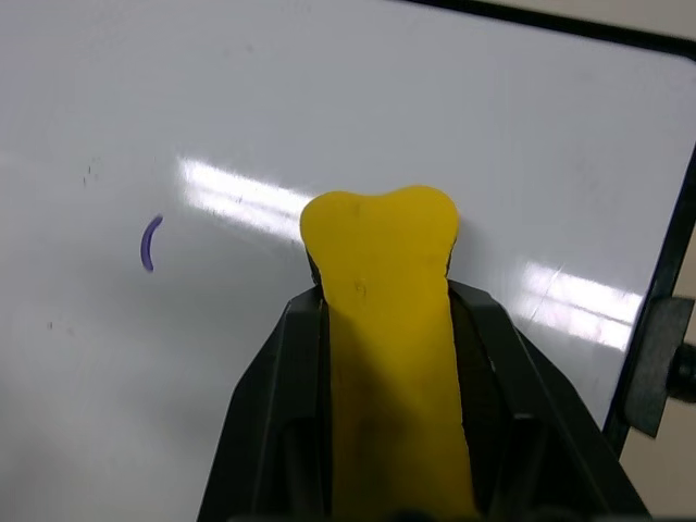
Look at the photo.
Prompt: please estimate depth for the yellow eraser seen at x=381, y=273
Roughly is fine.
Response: 0.09 meters, roughly.

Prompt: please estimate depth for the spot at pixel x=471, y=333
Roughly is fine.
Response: 0.08 meters, roughly.

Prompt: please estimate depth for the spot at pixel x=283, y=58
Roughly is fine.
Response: 0.13 meters, roughly.

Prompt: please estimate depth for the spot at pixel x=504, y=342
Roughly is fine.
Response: 0.07 meters, roughly.

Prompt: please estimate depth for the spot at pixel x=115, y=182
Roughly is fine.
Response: 0.14 meters, roughly.

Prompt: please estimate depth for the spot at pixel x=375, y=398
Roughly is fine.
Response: 0.08 meters, roughly.

